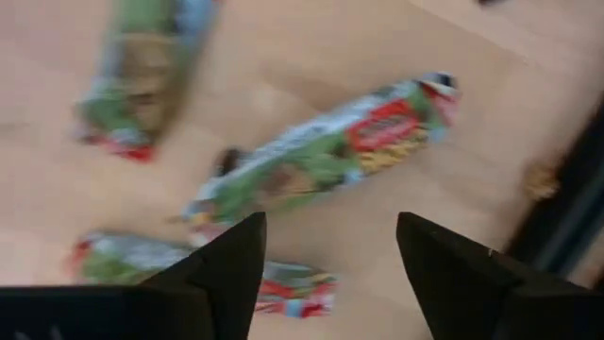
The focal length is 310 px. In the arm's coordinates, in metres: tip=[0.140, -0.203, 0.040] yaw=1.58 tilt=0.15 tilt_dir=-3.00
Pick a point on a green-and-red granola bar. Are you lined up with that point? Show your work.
Green-and-red granola bar: pixel (325, 150)
Going straight down, the gripper lands at: (327, 194)
Offset right in the image ≈ -0.002 m
Offset up in the image ≈ 0.022 m
Image right, in the arm's axes = (cos(yaw), sin(yaw)) = (cos(1.58), sin(1.58)) = (-0.009, 1.000)
Image up, in the arm's axes = (-sin(yaw), cos(yaw)) = (-1.000, -0.009)
Move = offset right × image right + offset up × image up = -0.002 × (-0.009, 1.000) + 0.022 × (-1.000, -0.009) = (-0.022, -0.002) m
New position = tip + move = (0.140, -0.203) + (-0.022, -0.002) = (0.118, -0.205) m
Distance to move = √((-0.022)² + (-0.002)²) = 0.022 m
Lined up (within 0.02 m)? 0.022 ≥ 0.02, so no
